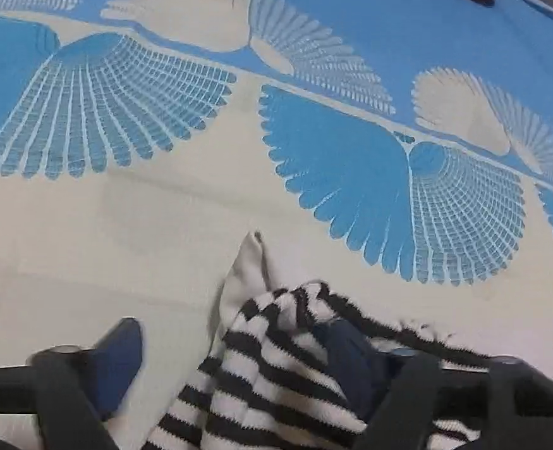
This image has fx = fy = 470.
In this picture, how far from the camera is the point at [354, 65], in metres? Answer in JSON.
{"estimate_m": 0.440}
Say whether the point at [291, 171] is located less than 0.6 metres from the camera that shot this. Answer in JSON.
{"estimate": true}
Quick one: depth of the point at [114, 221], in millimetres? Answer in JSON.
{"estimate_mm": 262}
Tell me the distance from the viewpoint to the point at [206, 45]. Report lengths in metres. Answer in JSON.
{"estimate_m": 0.377}
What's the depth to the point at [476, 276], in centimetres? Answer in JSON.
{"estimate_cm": 33.5}
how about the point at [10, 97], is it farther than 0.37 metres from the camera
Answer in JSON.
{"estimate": false}
